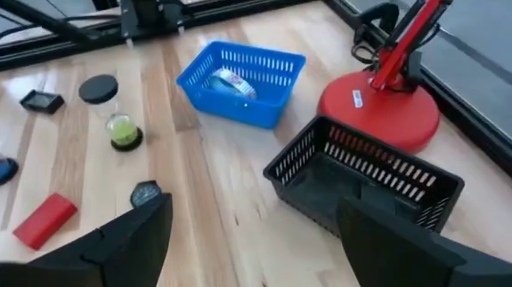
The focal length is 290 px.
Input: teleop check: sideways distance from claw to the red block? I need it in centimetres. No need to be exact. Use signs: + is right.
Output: -21
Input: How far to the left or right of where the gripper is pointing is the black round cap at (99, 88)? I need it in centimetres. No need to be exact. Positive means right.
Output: -16
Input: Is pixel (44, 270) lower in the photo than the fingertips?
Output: yes
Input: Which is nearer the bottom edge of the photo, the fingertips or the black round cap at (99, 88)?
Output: the fingertips
